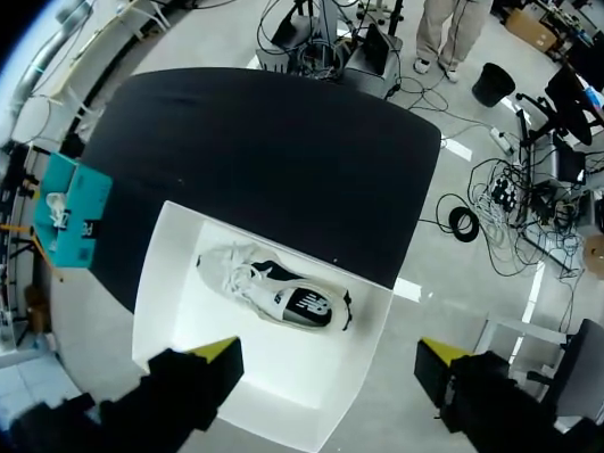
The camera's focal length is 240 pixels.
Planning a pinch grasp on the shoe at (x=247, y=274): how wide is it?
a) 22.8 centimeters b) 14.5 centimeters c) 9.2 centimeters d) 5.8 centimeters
c) 9.2 centimeters
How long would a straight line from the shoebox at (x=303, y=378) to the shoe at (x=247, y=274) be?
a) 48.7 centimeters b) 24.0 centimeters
b) 24.0 centimeters
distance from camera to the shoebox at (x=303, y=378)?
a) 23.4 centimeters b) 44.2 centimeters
b) 44.2 centimeters
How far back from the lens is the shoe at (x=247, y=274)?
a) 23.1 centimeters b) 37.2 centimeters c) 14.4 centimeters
b) 37.2 centimeters
